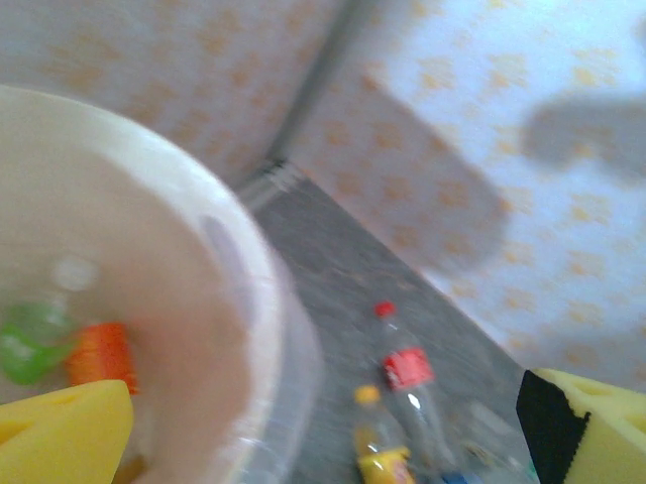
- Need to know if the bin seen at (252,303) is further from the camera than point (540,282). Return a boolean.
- False
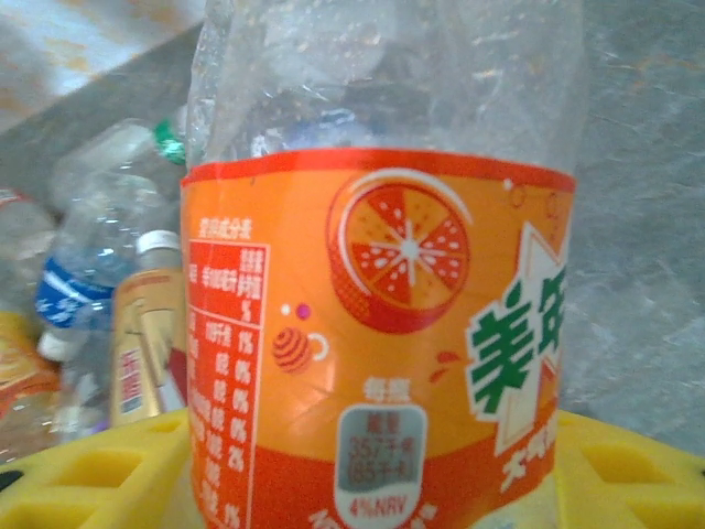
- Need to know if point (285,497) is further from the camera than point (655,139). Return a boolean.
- False
